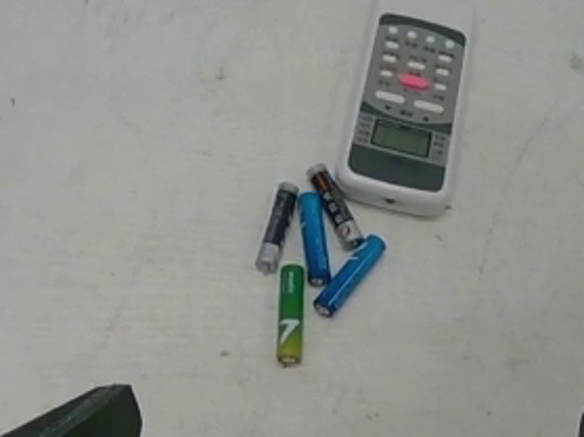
camera to the grey-faced remote at (413, 99) distance pls
(in cm)
Approx. 39.8 cm
How much distance separates the camera from the spot at pixel (97, 431)? (in cm)
Approx. 13.2 cm
Please tell me the depth of the spot at pixel (229, 26) as seen from the camera. (in cm)
Approx. 43.3 cm
Are the camera and the spot at pixel (275, 124) separated by more than 29 cm? True or false?
True
Tell me the distance between the grey-faced remote at (413, 99) and the spot at pixel (185, 348). (in cm)
Approx. 16.0 cm
